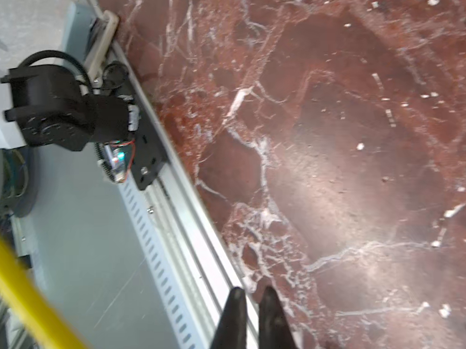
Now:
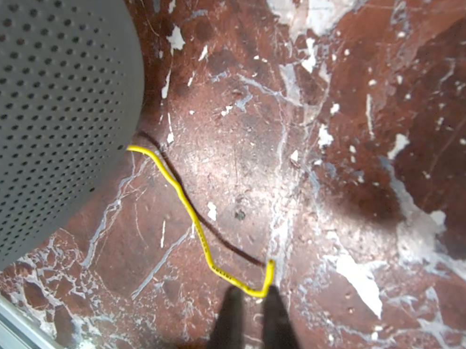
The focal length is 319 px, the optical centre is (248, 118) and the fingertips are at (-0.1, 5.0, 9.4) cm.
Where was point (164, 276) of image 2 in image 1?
[374, 320]
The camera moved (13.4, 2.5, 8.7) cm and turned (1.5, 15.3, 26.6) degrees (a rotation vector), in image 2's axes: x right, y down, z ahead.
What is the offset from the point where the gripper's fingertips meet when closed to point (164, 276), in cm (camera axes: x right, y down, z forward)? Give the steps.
In image 1: (374, 320)
Lens distortion: small
With the camera's turn undone = (374, 320) rotated by (-1.5, -15.3, -26.6) degrees = (357, 258)
Shift in x = 357 - 164 = 193 px
Pixels from centre = 357 - 248 = 109 px
Depth = (focal length * move right - pixels from centre * move ahead) / shift = (319 * 13.4 - 109 * 8.7) / 193 = (4274.6 - 948.3) / 193 = 3326.3 / 193 = 17.2 cm
Right of the camera: about -4.5 cm
Down from the camera: about 8.0 cm
From the fingertips = (right, down, depth) - fingertips = (-4.5, 8.0, 17.2) - (-0.1, 5.0, 9.4) = (-4.4, 3.0, 7.8) cm
Is that point where the fingertips would close? no
